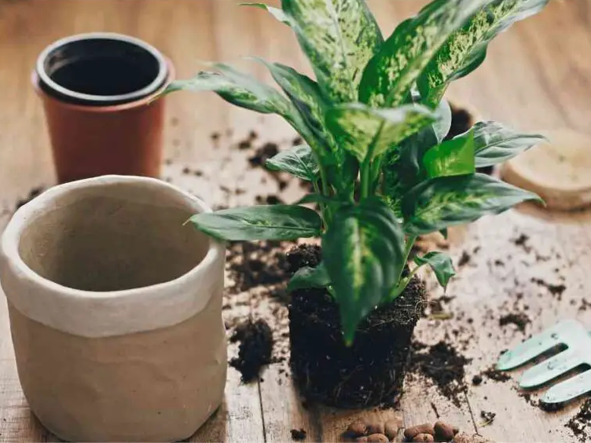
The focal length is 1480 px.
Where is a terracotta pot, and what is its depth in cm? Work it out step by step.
Pixel: (115, 311)
Opposite edges: (86, 181), (146, 439)
Size in pixels = √((146 - 86)² + (439 - 181)²) = 265 px
Physical size ≈ 18.9 cm
Distance from the camera = focal length · physical size / size in pixels = 1480 · 18.9 / 265 = 105.6 cm
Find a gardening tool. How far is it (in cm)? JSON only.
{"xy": [590, 348], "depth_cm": 117.4}
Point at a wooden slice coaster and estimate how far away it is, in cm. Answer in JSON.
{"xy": [568, 170], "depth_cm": 136.1}
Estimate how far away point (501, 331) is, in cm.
120.5
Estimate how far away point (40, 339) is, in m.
1.024
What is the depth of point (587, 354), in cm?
116.9
